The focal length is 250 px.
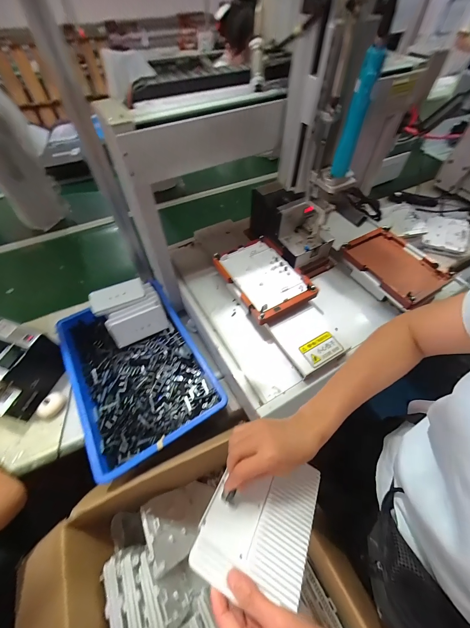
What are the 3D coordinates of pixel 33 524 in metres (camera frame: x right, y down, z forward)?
(-0.527, 0.551, 0.662)

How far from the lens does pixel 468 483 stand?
21.7 cm

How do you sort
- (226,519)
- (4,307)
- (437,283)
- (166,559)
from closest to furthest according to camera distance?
(226,519), (166,559), (437,283), (4,307)

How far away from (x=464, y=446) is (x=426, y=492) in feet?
0.32

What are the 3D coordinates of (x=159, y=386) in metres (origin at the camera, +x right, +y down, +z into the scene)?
(-0.189, 0.182, 0.635)

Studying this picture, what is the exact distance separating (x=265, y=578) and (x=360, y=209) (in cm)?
89.8

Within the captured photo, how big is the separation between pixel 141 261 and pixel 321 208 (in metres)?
0.50

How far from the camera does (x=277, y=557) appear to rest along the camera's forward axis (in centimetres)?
30.8

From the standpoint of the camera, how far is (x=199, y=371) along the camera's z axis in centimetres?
65.4

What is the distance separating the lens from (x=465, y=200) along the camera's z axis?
976mm

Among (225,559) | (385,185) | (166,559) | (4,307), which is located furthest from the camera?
(385,185)

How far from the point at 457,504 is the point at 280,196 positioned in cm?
62.3

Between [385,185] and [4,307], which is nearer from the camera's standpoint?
[4,307]

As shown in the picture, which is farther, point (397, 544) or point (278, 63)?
point (278, 63)

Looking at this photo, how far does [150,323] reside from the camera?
27.30 inches

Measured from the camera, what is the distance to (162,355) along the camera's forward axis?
683 mm

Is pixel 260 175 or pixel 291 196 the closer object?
pixel 291 196

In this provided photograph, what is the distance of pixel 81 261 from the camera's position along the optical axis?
92.7 cm

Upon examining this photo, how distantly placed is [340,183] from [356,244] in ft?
0.69

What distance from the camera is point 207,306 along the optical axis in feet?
2.00

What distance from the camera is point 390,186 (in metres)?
1.15

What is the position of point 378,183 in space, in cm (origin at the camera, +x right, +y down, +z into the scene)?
(64.3, -58.4, 113.1)

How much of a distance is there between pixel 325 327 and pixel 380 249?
26.6cm
